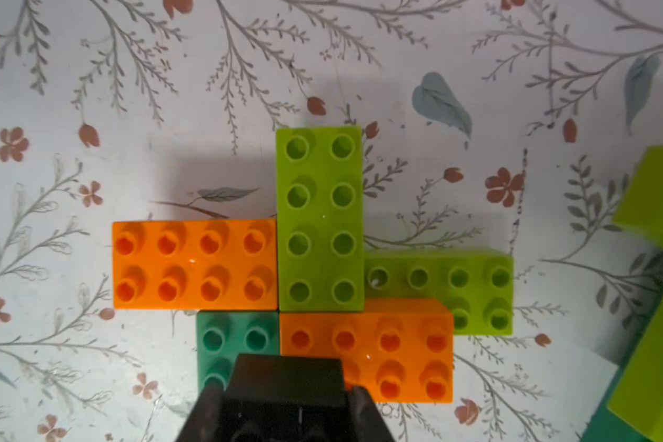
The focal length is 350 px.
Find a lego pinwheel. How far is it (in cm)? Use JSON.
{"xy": [319, 218], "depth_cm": 12.7}
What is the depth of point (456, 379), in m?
0.17
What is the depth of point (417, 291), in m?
0.14
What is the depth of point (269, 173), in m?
0.17
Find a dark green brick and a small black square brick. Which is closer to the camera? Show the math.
Dark green brick: at (227, 342), depth: about 13.1 cm
Small black square brick: at (284, 439), depth: about 7.9 cm
Comparison: 7.9 < 13.1
Closer: small black square brick
